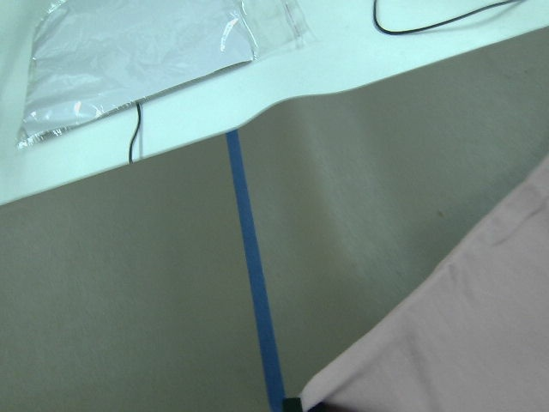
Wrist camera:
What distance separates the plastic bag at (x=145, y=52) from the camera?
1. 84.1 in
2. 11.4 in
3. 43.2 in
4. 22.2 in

4.

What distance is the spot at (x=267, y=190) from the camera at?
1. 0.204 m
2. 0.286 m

2.

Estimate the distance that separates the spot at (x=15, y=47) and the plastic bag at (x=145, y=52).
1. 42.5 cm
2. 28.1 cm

2.

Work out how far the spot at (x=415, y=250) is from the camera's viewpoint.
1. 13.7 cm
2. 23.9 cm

2.

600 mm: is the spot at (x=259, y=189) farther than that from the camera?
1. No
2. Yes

1.

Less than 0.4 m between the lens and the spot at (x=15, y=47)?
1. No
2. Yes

1.

